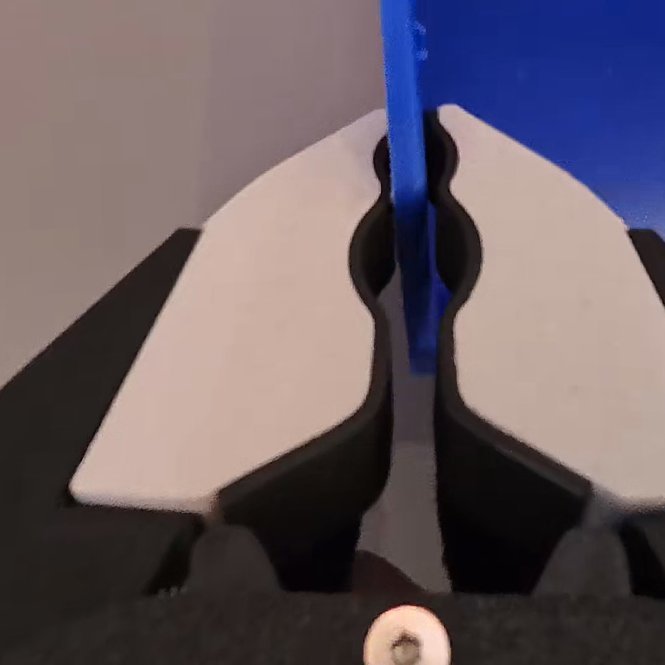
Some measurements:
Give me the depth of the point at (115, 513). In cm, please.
7
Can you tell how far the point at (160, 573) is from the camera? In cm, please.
7
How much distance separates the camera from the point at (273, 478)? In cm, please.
7
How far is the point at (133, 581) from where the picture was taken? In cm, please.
7
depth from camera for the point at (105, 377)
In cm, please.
8
